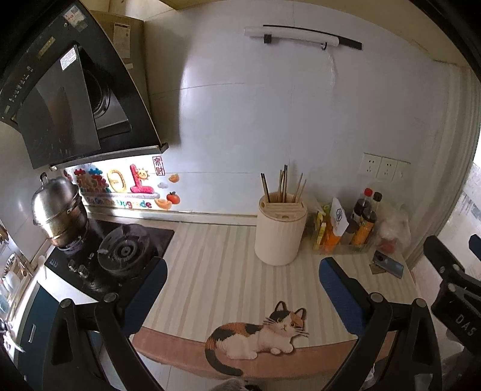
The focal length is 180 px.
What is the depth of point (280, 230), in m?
0.469
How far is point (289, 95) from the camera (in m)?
0.430
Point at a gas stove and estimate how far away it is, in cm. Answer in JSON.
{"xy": [120, 251], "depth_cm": 55.8}
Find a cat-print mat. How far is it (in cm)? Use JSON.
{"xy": [261, 334], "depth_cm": 38.6}
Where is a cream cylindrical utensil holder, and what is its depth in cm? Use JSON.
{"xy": [280, 230], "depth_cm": 46.8}
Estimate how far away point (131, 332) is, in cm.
6.1
